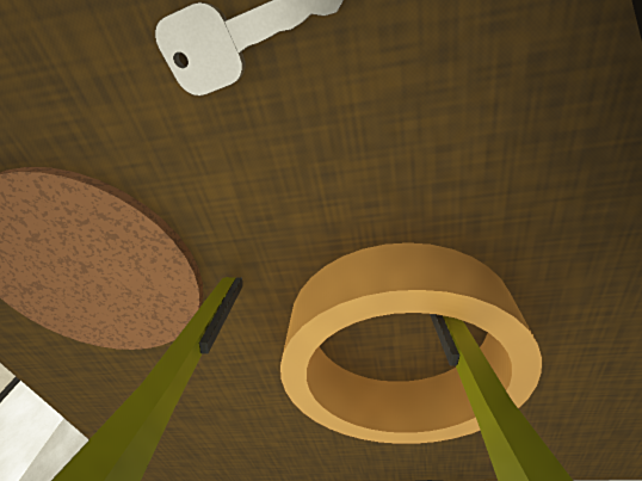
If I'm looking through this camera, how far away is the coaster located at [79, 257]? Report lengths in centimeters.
13.2 centimeters
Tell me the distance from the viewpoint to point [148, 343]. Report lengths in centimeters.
16.0 centimeters
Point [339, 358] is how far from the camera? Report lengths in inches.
6.3 inches
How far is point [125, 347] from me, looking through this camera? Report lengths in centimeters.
16.3 centimeters
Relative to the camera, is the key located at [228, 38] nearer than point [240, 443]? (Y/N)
Y
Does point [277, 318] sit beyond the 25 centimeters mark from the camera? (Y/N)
N
